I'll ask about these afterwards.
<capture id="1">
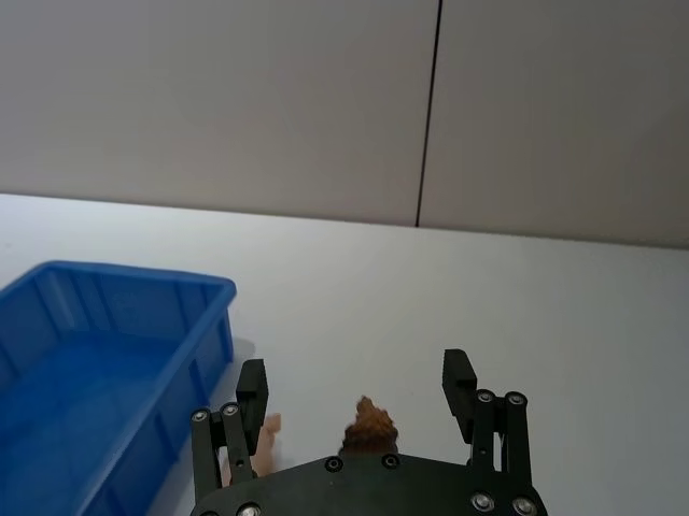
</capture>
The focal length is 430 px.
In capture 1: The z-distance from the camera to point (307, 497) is 10.4 centimetres.
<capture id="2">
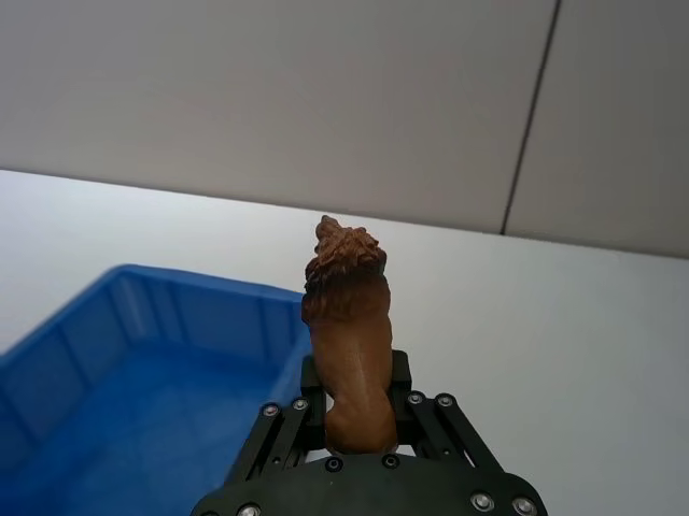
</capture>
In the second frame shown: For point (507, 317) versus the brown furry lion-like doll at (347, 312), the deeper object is point (507, 317).
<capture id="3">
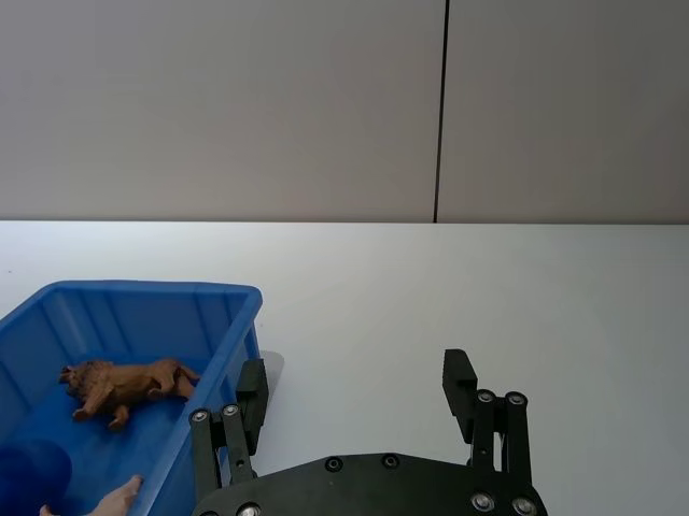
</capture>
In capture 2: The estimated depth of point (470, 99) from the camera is 45.1 centimetres.
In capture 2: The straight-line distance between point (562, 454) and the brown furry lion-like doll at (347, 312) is 23.4 centimetres.
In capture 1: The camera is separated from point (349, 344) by 39.1 centimetres.
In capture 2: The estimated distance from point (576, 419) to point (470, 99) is 32.4 centimetres.
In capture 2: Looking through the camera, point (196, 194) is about 61.0 centimetres away.
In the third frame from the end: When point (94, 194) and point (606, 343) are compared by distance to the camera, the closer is point (606, 343).
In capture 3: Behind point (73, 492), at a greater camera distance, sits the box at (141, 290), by 6.2 centimetres.
